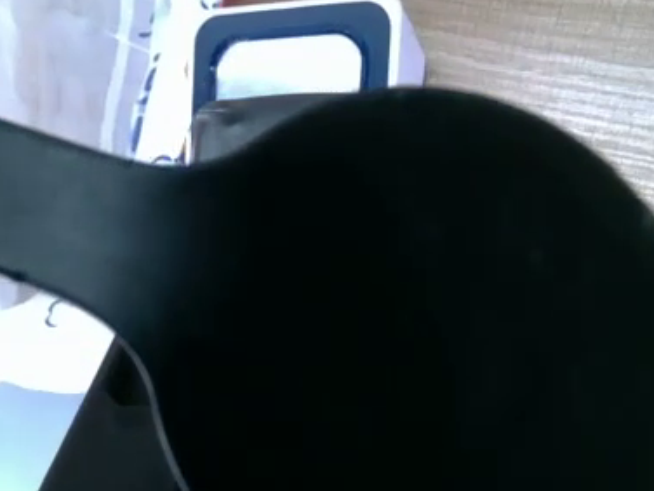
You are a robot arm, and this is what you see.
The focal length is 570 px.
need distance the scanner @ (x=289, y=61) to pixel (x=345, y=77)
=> Roughly 2.6 centimetres in a straight line.
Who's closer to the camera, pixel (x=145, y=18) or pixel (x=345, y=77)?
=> Should be pixel (x=345, y=77).
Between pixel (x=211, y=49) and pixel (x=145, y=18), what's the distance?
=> approx 9.6 centimetres
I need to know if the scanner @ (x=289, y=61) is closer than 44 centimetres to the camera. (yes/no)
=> yes
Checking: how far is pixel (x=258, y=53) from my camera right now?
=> Depth: 24.9 centimetres.
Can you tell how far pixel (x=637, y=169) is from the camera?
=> Depth: 26.0 centimetres.
